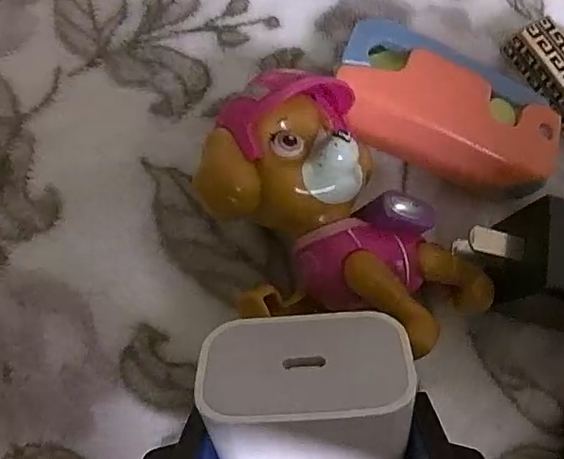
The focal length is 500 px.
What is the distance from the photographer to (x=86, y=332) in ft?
0.409

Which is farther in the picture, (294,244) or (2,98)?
(2,98)

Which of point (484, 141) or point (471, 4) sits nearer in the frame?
point (484, 141)

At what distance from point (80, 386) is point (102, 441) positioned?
0.052ft

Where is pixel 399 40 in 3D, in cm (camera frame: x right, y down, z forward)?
(3.3, -5.5, 13.3)

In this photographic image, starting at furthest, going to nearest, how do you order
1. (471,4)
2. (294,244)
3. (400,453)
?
(471,4)
(294,244)
(400,453)

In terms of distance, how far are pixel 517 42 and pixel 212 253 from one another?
0.123 meters

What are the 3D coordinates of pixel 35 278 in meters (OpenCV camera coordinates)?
(-0.069, 0.012, 0.126)

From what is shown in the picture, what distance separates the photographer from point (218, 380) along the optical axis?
91 mm

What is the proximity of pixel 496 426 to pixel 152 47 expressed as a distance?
155 millimetres

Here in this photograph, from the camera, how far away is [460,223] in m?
0.142

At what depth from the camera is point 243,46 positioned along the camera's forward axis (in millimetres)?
148

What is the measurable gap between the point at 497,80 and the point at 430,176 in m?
0.037

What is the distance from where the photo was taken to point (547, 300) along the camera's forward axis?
10.9 cm

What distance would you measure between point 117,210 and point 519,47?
0.458ft

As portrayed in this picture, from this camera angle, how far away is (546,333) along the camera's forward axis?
5.41 inches

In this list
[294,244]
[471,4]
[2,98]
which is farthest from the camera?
[471,4]

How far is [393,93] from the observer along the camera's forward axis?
126 millimetres

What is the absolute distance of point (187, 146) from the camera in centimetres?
13.9

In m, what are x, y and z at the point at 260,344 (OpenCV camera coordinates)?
(-0.004, 0.023, 0.097)

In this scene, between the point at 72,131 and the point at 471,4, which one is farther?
the point at 471,4

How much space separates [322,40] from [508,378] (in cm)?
12.0

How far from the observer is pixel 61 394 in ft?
0.394
